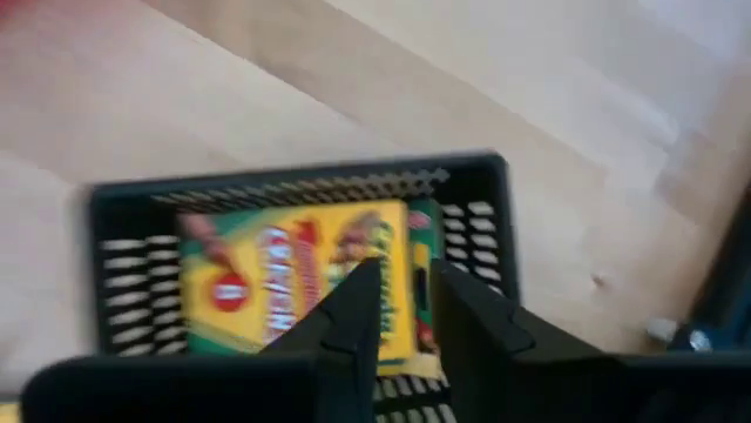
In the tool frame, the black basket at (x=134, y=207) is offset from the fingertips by 3.9 inches left, 0.3 inches up and 1.4 inches forward.
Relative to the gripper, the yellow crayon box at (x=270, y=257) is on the left.
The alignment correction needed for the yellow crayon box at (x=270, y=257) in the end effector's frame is 2.2 inches left and 0.9 inches down.
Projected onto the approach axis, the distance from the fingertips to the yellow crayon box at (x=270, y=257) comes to 2.0 inches.
